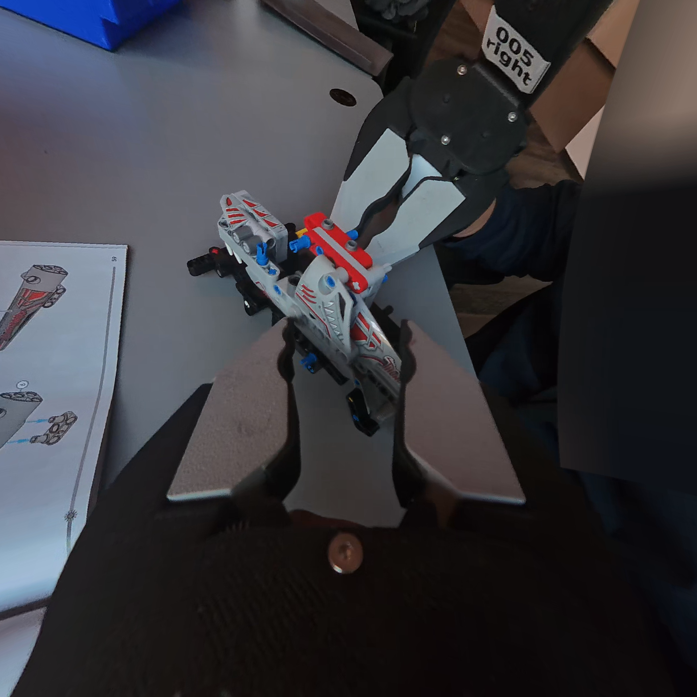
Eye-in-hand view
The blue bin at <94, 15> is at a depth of 10 in.
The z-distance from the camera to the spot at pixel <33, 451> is 5 in.
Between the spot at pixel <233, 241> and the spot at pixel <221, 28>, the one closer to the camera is the spot at pixel <233, 241>.
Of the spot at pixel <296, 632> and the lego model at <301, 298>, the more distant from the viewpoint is the lego model at <301, 298>.
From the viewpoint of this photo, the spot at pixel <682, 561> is 8 in away.
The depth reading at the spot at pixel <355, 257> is 5 in.
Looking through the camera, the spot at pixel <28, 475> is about 5 in away.
